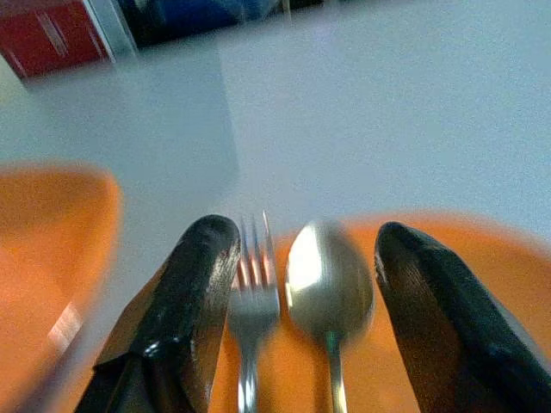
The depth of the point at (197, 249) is 0.080 m.
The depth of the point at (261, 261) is 0.173 m.
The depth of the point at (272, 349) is 0.146 m.
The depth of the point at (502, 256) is 0.146 m.
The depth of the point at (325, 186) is 0.219 m.
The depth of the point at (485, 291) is 0.068 m.
